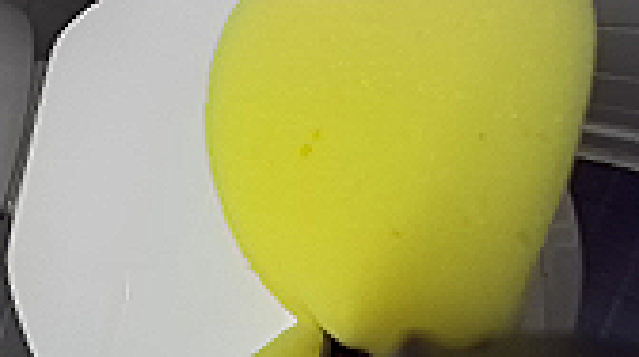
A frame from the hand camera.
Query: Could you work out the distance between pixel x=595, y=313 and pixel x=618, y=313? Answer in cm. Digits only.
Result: 2.4
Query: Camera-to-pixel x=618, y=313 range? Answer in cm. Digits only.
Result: 43.8
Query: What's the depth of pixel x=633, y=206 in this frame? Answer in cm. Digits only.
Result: 44.3
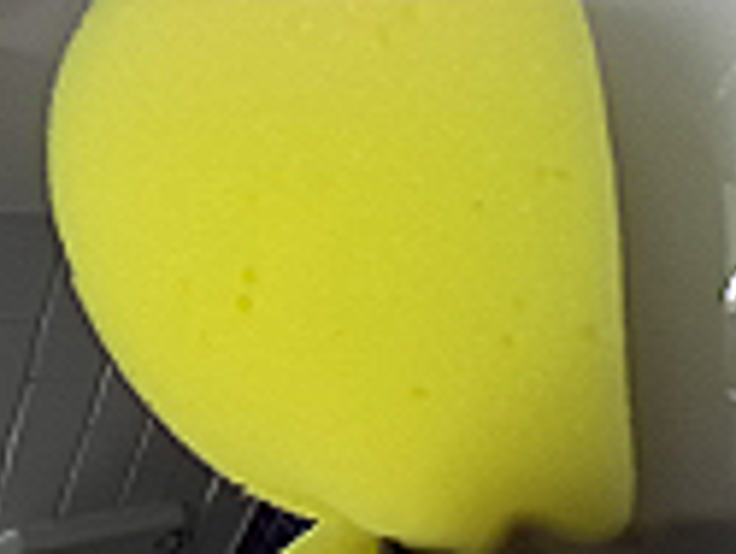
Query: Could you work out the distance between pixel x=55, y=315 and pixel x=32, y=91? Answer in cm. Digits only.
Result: 35.0
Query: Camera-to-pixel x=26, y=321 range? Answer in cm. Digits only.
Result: 51.7
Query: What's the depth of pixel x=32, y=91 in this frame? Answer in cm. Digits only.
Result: 25.3
